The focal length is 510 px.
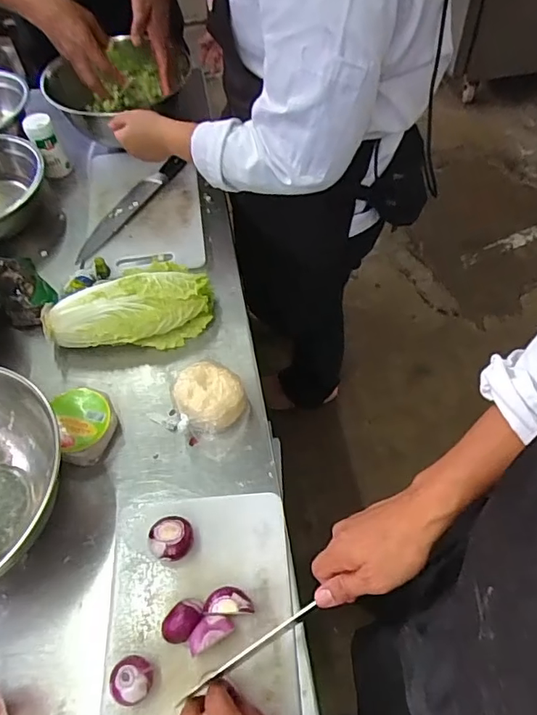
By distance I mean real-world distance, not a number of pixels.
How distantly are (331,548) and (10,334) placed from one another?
24.38 inches

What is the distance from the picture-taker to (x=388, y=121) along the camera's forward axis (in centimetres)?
74.9

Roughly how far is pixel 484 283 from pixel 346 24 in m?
1.474

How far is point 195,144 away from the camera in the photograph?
2.497 feet

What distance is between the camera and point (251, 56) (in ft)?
2.366

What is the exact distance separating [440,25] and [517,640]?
701 mm

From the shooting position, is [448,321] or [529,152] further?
[529,152]

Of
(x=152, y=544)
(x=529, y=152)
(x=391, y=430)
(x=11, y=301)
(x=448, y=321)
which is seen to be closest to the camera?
(x=152, y=544)

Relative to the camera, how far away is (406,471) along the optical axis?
149.2cm

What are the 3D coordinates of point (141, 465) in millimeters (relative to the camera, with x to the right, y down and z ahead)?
(-163, 139, 662)

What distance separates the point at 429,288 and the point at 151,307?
4.399 feet

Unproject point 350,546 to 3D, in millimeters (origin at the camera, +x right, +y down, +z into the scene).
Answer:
(74, 172, 467)

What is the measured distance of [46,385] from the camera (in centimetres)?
76.7

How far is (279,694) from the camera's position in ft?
1.693

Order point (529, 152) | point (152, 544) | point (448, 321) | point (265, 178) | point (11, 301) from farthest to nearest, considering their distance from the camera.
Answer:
point (529, 152), point (448, 321), point (11, 301), point (265, 178), point (152, 544)

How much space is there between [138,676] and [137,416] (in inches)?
12.35

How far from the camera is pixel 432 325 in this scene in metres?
1.749

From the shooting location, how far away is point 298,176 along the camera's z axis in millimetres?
687

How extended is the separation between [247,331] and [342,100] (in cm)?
33.9

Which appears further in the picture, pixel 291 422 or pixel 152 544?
pixel 291 422

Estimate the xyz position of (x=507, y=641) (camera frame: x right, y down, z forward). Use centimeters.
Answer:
(11.6, 13.8, 25.0)

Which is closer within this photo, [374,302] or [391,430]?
[391,430]

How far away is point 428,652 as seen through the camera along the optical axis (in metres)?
0.422
